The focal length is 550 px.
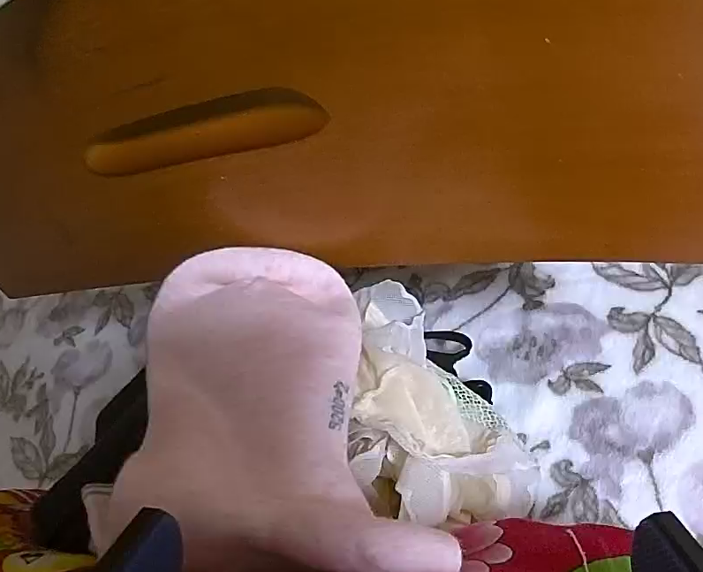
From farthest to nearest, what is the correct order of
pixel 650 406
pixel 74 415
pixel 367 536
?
pixel 74 415, pixel 650 406, pixel 367 536

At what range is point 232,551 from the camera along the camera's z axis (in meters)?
0.123

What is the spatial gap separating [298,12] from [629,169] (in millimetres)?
108

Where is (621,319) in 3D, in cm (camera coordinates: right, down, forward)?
(16.0, 1.7, 29.5)

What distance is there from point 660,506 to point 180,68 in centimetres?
27.9

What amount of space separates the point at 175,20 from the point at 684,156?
156mm

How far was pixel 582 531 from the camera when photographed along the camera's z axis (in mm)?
138

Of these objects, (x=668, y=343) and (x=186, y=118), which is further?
(x=668, y=343)

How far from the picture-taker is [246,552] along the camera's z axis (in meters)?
0.123

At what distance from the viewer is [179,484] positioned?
134 millimetres

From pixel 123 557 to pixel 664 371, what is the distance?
0.284 m

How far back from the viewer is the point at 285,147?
6.81 inches

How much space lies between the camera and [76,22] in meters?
0.142

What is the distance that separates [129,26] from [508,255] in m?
0.151

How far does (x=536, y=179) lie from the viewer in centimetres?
16.3

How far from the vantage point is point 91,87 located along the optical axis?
0.533 ft

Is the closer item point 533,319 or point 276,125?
point 276,125

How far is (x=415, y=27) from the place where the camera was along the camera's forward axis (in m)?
0.132

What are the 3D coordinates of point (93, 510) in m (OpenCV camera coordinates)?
(-0.082, 0.067, 0.145)

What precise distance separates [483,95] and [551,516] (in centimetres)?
20.1

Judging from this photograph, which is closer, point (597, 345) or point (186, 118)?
point (186, 118)

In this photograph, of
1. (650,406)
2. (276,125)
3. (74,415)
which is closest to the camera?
(276,125)

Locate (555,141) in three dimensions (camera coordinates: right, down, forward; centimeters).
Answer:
(6.0, -4.4, 15.0)
